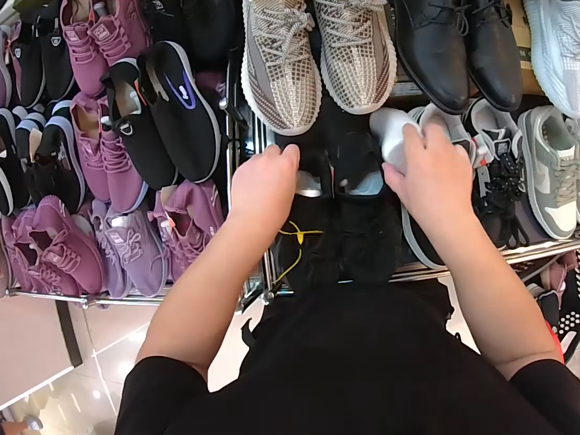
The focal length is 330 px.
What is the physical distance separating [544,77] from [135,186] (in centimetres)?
75.9

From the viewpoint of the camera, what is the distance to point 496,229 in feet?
1.510

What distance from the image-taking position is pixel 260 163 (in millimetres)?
395

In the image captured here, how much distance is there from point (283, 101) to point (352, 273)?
284 millimetres

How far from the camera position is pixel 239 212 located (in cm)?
38.1

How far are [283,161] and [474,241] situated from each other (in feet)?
0.817

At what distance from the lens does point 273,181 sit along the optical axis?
0.386 metres

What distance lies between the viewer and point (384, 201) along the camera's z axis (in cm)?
47.5

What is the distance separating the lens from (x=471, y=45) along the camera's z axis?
37.5 centimetres

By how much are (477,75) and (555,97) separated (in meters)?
0.150

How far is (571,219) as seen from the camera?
449mm

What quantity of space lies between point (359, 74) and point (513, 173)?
0.895 feet

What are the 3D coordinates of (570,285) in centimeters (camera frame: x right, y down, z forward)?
(107.9, 29.2, 89.8)

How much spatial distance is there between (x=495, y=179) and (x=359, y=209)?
0.725 ft

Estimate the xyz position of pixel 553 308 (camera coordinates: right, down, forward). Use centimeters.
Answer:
(81.8, 31.0, 74.7)

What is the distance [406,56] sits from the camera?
413 millimetres

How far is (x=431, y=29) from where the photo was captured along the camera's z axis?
1.237 ft

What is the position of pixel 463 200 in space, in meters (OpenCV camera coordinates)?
(0.198, -0.019, 0.334)
